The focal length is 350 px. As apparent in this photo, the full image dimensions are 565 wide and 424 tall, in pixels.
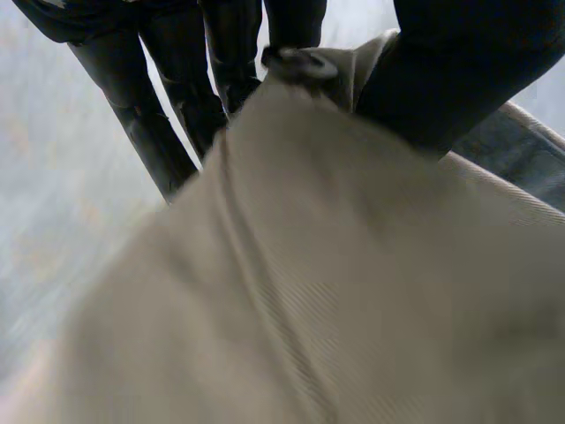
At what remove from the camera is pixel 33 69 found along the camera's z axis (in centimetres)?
49.1

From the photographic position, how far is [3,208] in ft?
1.498

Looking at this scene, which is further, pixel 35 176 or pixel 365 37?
pixel 365 37

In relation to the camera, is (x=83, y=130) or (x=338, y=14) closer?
(x=83, y=130)

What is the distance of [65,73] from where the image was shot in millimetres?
500

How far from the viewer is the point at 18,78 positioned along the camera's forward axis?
1.591 ft

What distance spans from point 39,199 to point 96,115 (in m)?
0.142

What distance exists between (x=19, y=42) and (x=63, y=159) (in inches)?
7.17

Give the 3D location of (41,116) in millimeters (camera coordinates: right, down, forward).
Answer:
(-341, -140, 484)

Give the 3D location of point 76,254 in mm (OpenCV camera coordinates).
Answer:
(-282, 54, 468)

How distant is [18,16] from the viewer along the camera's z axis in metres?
0.499

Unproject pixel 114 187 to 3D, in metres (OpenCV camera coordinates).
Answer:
(-0.241, -0.039, 0.492)

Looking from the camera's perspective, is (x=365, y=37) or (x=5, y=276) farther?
(x=365, y=37)

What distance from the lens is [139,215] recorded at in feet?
1.624

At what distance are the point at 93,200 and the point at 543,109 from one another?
2.775ft

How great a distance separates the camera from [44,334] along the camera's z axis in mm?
445

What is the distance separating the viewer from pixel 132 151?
50.5cm

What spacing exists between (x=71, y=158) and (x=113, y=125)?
2.89 inches

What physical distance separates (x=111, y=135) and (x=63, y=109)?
7.5cm

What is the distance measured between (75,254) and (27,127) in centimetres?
19.1

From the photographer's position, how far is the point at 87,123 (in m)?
0.497
